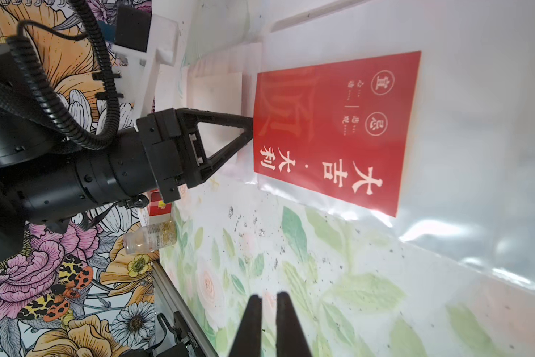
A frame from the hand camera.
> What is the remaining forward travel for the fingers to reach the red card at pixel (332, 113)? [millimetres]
around 122 mm
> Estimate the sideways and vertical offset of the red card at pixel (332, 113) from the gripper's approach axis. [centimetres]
right: 4.9 cm and up: 3.7 cm
